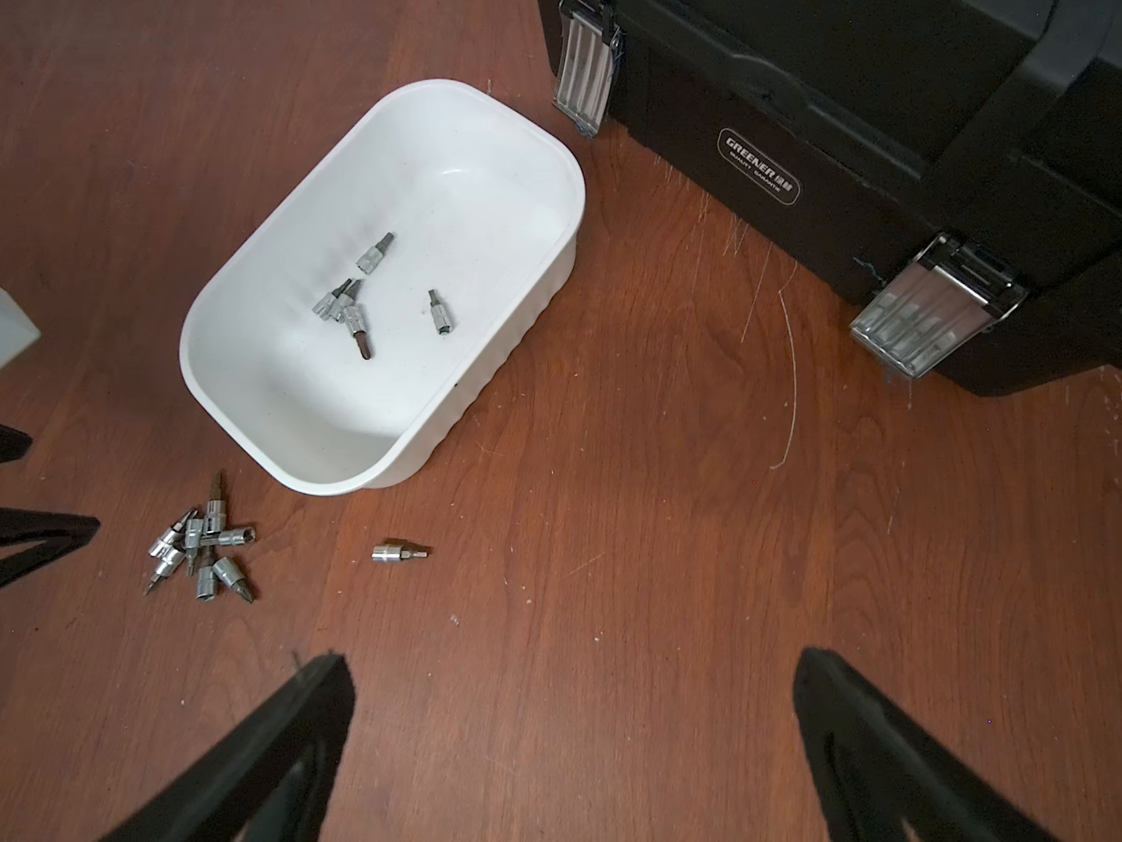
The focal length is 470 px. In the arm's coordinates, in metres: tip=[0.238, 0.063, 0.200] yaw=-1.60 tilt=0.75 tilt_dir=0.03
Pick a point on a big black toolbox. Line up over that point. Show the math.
Big black toolbox: pixel (947, 145)
Spot straight below the gripper: (601, 606)
Offset right in the picture ≈ 0.149 m
Offset up in the picture ≈ 0.179 m
Picture right, in the arm's axes = (cos(yaw), sin(yaw)) = (cos(-1.60), sin(-1.60)) = (-0.029, -1.000)
Picture up, in the arm's axes = (-sin(yaw), cos(yaw)) = (1.000, -0.029)
Move = offset right · picture right + offset up · picture up = 0.149 · (-0.029, -1.000) + 0.179 · (1.000, -0.029) = (0.175, -0.154) m
Goal = tip + move = (0.238, 0.063) + (0.175, -0.154) = (0.413, -0.091) m
Length of the move = √(0.175² + (-0.154)²) = 0.233 m
Lined up before moving (within 0.02 m)? 0.233 ≥ 0.02, so no
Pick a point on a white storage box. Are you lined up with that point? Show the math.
White storage box: pixel (334, 394)
Spot straight below the gripper: (601, 606)
Offset right in the picture ≈ -0.182 m
Offset up in the picture ≈ 0.126 m
Picture right, in the arm's axes = (cos(yaw), sin(yaw)) = (cos(-1.60), sin(-1.60)) = (-0.029, -1.000)
Picture up, in the arm's axes = (-sin(yaw), cos(yaw)) = (1.000, -0.029)
Move = offset right · picture right + offset up · picture up = -0.182 · (-0.029, -1.000) + 0.126 · (1.000, -0.029) = (0.131, 0.178) m
Goal = tip + move = (0.238, 0.063) + (0.131, 0.178) = (0.369, 0.241) m
Length of the move = √(0.131² + 0.178²) = 0.221 m
Lined up (within 0.02 m)? 0.221 ≥ 0.02, so no
